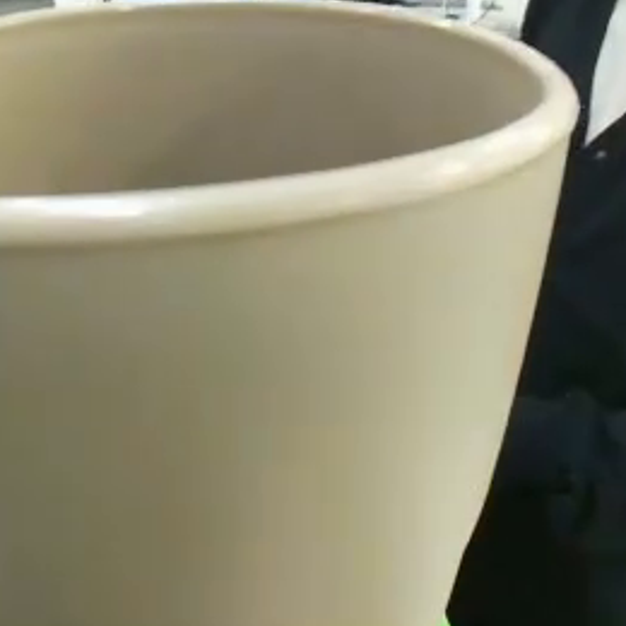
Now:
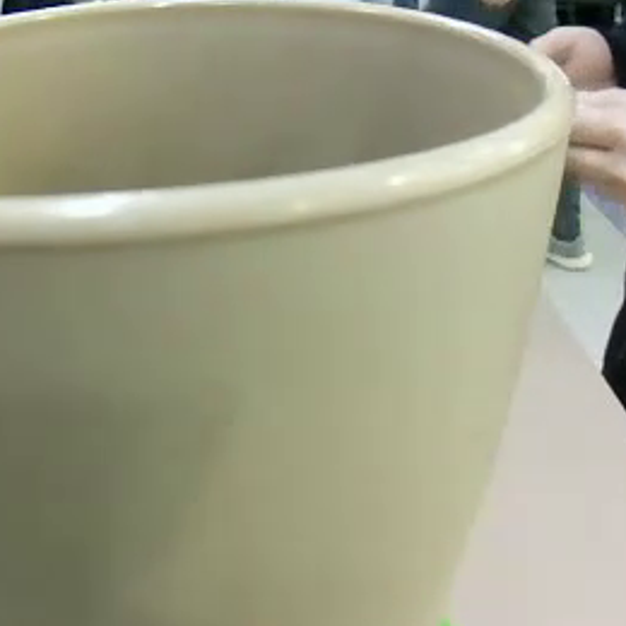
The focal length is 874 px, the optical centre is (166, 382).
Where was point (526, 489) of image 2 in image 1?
out of view
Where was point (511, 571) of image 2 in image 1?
out of view
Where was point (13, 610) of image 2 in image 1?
on the gripper
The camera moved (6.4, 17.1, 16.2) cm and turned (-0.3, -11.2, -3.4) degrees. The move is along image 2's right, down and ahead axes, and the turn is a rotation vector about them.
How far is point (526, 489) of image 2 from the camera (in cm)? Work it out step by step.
Match in image 1: out of view, so can't triangulate
Depth by eye ≈ 30.7 cm
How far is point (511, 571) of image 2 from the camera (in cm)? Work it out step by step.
Match in image 1: out of view, so can't triangulate
Depth by eye ≈ 27.5 cm
